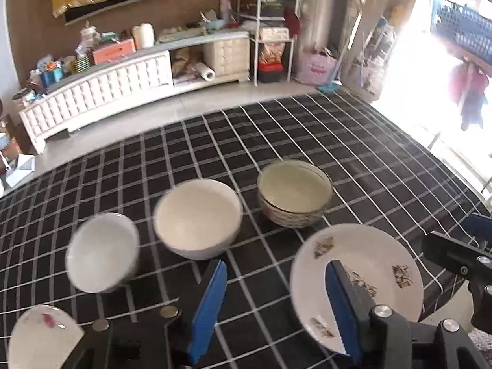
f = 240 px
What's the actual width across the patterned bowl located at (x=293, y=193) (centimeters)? 10.5
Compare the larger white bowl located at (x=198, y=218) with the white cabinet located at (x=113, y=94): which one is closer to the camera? larger white bowl
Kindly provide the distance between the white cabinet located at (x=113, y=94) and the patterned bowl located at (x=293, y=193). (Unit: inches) 60.3
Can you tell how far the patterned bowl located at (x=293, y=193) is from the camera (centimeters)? 34.2
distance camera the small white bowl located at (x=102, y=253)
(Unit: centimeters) 26.6
